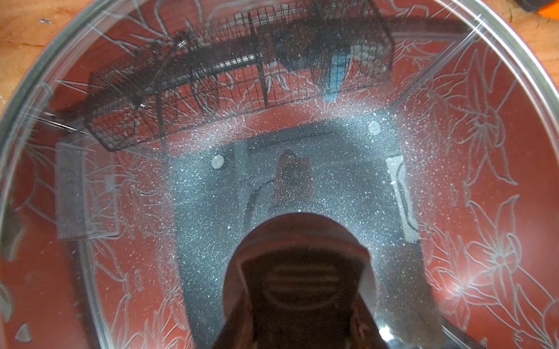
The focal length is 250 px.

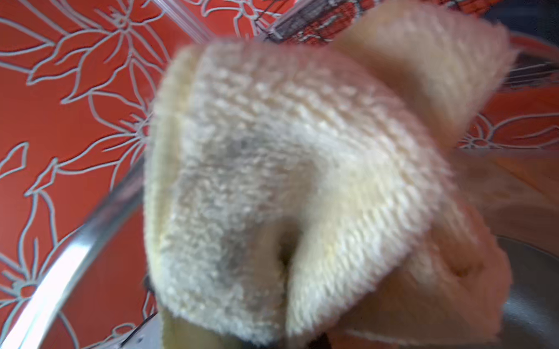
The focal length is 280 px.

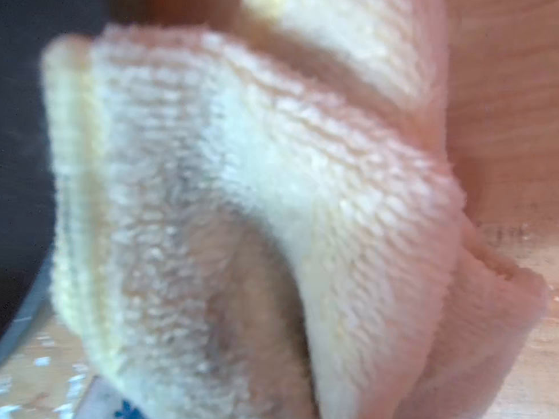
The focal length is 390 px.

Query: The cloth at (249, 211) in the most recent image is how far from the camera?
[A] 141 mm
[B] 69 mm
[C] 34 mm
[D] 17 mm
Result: [B]
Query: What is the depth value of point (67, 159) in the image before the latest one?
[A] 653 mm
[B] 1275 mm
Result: [A]
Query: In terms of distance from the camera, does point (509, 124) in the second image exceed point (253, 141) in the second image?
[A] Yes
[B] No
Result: [A]
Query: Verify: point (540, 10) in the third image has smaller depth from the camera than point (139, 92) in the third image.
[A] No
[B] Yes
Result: [A]
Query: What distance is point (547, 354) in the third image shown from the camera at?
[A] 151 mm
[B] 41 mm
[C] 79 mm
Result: [A]
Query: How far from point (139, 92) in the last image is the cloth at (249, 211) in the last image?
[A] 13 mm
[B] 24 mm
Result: [B]
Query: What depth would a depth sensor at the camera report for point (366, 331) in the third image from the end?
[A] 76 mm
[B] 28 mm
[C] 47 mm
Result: [A]
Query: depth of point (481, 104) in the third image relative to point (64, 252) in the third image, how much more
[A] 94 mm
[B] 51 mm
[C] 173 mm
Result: [A]
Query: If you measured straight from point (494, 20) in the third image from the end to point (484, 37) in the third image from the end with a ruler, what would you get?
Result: 9 mm.
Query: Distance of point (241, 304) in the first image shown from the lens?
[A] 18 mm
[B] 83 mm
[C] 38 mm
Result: [B]
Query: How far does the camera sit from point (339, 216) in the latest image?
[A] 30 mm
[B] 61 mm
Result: [B]
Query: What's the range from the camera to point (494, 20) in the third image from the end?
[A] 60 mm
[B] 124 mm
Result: [B]
